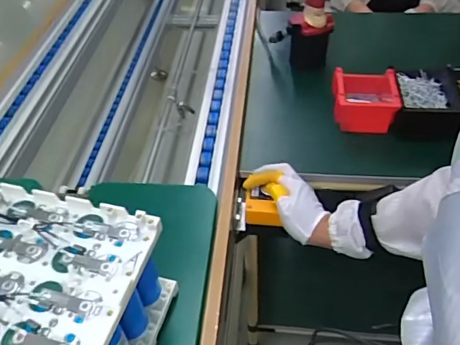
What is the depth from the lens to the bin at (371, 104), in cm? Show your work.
Edges: (334, 103), (401, 103)
Physical size parallel to the image plane ≈ 13.2 cm
Size in the image = 401 − 334 = 67 px
Focal length ≈ 440 px
Depth = focal length × physical size ÷ size in the image = 440 × 13.2 ÷ 67 = 86.7 cm
